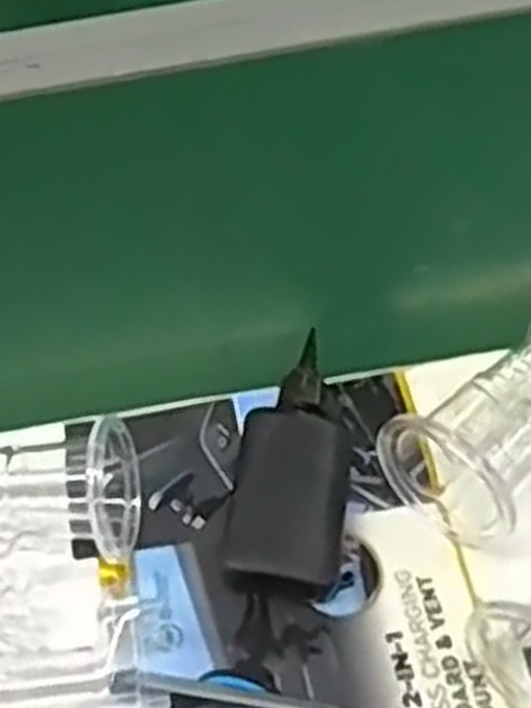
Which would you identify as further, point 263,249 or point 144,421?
point 263,249

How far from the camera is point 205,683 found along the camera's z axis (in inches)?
18.28

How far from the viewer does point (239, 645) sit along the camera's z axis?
18.69 inches

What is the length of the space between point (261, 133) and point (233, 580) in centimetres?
52.5

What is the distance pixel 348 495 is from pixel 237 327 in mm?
494

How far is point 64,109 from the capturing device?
848mm

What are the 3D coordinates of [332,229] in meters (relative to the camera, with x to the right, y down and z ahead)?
(0.064, -0.121, 0.960)

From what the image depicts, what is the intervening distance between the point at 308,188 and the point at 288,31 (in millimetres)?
166

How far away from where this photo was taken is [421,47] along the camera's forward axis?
87.1cm

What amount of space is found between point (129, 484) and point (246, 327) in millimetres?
499

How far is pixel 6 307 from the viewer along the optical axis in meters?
0.931

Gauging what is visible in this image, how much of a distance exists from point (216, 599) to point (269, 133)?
0.532 metres

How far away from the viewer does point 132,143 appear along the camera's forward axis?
2.911ft

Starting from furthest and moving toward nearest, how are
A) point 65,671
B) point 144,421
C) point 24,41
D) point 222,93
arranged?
point 222,93 > point 24,41 > point 144,421 > point 65,671

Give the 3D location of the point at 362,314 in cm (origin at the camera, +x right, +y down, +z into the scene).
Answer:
(9.5, -4.1, 99.3)

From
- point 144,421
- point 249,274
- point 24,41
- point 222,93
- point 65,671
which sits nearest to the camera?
point 65,671

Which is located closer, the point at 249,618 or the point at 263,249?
the point at 249,618

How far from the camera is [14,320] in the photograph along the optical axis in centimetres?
94.1

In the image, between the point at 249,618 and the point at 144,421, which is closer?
the point at 249,618

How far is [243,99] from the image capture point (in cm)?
88.7

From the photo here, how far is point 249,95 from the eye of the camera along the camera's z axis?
34.83 inches

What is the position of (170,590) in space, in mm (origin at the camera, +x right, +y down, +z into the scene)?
(-46, 112, 488)

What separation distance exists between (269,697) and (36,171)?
560 millimetres
